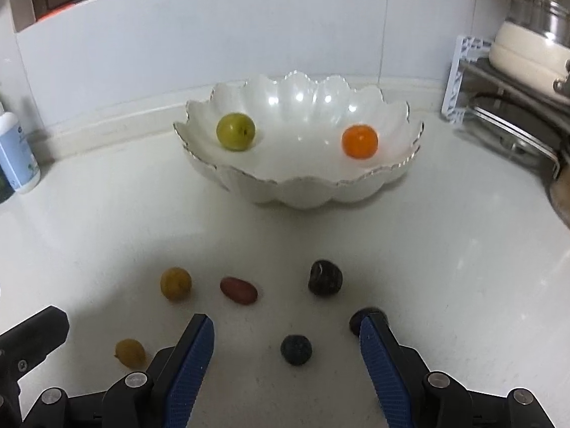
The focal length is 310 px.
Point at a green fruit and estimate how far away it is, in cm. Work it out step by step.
Pixel: (236, 127)
Endpoints: (216, 131), (255, 131)
Size in pixels = 255 - 216 = 39 px
Physical size: about 4.8 cm
Distance from the camera = focal length * physical size / size in pixels = 310 * 4.8 / 39 = 38.2 cm
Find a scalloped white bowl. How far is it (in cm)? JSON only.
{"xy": [295, 163], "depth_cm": 36.6}
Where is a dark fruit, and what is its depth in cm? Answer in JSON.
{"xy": [297, 349], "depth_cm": 20.1}
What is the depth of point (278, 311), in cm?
23.6
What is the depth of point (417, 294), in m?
0.243
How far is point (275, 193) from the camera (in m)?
0.263
